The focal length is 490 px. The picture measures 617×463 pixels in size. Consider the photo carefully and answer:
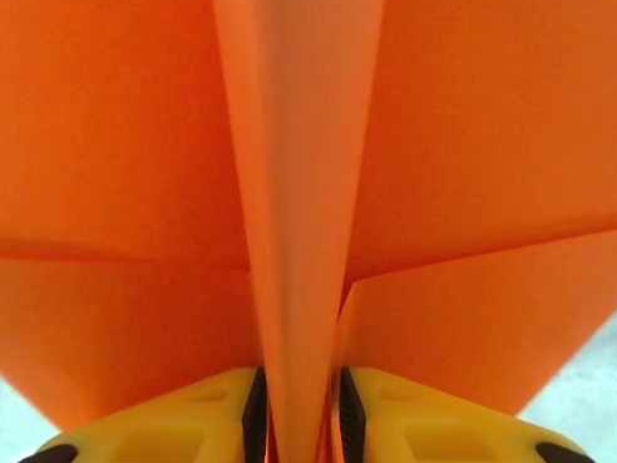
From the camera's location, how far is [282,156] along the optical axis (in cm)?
7.4

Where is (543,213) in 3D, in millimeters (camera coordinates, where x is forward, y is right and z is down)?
(85, 40, -3)

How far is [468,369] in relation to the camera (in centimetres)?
9.3

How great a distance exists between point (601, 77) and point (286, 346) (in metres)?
0.07

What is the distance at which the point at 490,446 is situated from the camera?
65mm

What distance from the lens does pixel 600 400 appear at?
10.3cm

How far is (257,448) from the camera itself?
3.35 inches

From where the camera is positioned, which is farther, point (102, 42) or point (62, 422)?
point (62, 422)

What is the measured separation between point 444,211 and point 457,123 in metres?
0.01

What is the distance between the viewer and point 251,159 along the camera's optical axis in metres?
0.08

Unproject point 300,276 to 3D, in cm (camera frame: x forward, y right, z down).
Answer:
(7.8, -0.1, 0.7)

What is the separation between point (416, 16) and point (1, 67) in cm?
6.5

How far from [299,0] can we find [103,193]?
0.145 ft

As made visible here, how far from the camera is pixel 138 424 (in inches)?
2.76

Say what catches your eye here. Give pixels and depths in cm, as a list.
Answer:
- wings [502,92]: 7.8 cm
- keel [299,280]: 7.8 cm

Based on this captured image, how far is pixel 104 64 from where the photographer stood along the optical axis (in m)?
0.07
